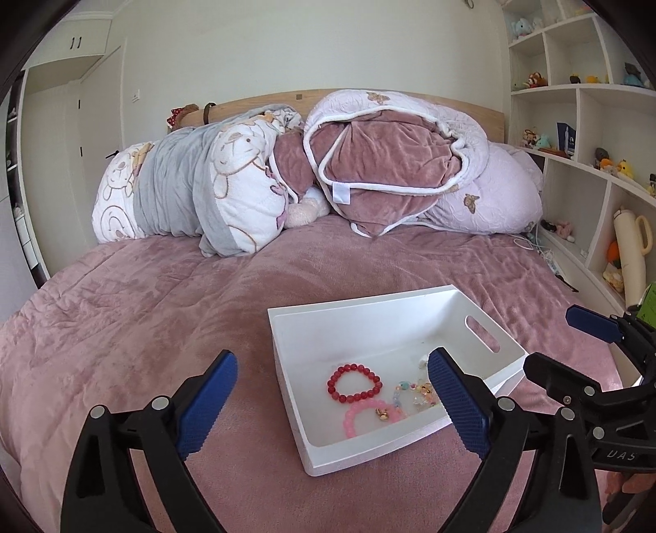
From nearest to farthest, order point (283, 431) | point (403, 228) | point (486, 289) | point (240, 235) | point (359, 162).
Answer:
point (283, 431), point (486, 289), point (240, 235), point (359, 162), point (403, 228)

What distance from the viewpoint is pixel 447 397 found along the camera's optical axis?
3.56 inches

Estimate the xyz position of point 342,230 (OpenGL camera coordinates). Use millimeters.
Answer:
(32, 142, -675)

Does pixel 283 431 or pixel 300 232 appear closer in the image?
pixel 283 431

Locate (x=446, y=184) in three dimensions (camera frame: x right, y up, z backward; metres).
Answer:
(0.323, 0.274, -0.612)

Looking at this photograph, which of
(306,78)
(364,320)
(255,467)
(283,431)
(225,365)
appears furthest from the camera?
(306,78)

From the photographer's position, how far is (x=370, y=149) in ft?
1.994

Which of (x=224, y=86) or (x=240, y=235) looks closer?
(x=240, y=235)

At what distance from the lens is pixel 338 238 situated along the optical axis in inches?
24.26

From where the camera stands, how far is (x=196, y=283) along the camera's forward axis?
50.0cm

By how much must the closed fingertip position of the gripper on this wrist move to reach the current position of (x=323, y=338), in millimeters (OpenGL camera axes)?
(-9, -36, -184)

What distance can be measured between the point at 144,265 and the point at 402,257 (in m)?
0.750

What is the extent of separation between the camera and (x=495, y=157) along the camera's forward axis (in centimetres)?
64.8

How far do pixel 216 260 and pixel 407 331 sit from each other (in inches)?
19.41

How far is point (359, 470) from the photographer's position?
0.214 meters

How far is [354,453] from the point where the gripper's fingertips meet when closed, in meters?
0.089

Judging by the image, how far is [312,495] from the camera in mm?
184

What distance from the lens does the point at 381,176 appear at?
2.045 ft

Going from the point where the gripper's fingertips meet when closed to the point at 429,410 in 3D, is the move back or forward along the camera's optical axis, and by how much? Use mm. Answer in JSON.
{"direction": "forward", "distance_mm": 51}

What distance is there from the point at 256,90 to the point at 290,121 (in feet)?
1.239

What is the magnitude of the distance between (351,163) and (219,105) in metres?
1.010

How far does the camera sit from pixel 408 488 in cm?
19.4

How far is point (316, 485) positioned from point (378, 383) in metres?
0.160

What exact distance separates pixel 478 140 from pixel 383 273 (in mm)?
597

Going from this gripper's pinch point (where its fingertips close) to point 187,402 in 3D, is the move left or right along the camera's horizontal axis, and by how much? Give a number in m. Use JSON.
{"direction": "left", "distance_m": 0.048}

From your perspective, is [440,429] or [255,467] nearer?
[255,467]

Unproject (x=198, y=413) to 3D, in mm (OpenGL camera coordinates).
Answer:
(-47, -46, -71)
